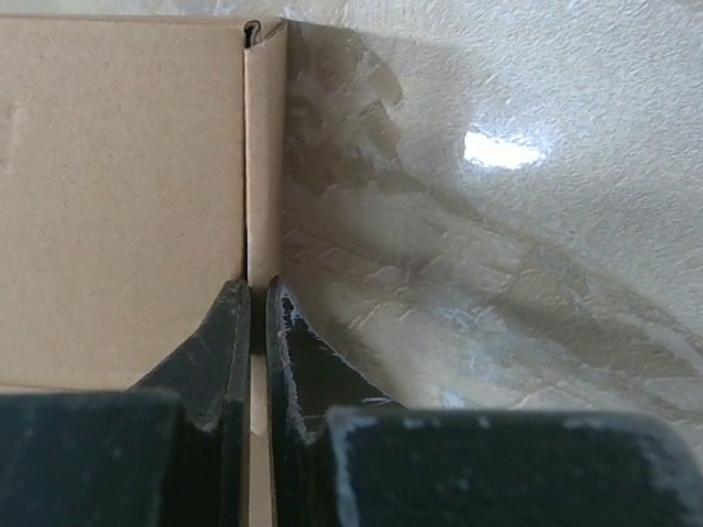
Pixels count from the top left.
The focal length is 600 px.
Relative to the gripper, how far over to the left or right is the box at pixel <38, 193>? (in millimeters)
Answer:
53 mm left
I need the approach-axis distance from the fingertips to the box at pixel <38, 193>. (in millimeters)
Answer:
14 mm
